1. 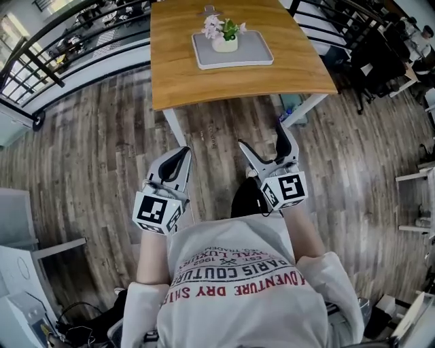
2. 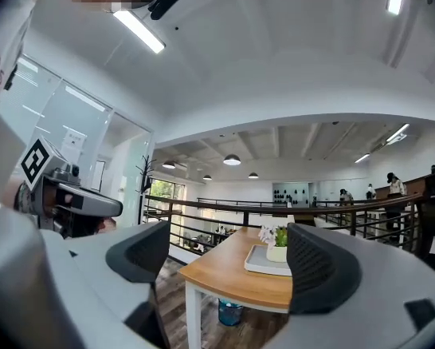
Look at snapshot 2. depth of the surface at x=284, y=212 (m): 1.22
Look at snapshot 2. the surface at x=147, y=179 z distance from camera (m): 2.18
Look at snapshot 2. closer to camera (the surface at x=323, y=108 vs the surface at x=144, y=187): surface at x=323, y=108
